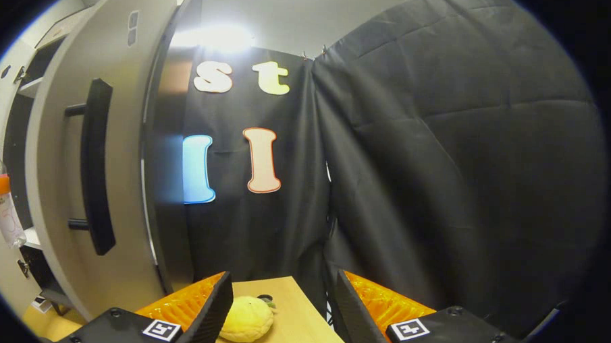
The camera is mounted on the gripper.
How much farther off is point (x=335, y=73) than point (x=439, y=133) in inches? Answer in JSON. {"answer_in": 16.9}
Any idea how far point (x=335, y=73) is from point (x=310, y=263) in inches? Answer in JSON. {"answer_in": 43.1}
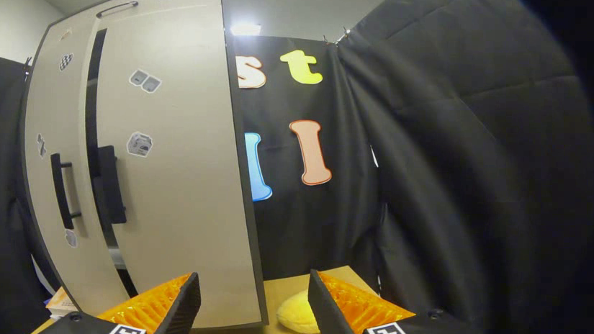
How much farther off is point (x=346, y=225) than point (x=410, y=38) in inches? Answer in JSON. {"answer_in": 12.4}
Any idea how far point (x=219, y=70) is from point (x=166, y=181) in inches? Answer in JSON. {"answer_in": 9.3}
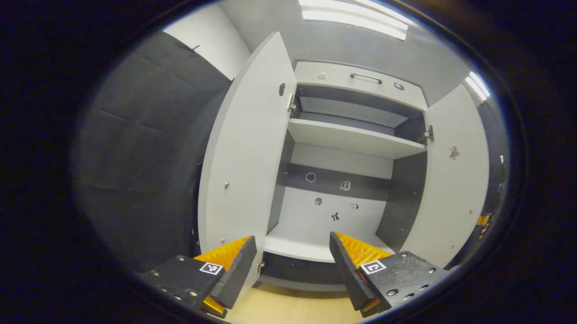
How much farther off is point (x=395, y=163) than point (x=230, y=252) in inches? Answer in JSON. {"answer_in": 18.2}
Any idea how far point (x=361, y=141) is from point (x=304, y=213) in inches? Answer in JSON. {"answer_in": 17.3}
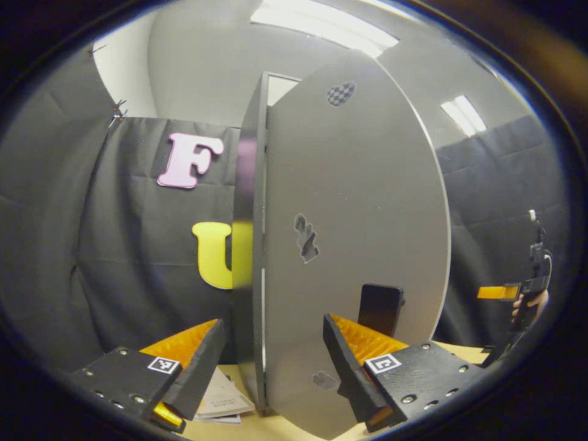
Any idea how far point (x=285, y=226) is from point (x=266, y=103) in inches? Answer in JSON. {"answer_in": 12.6}
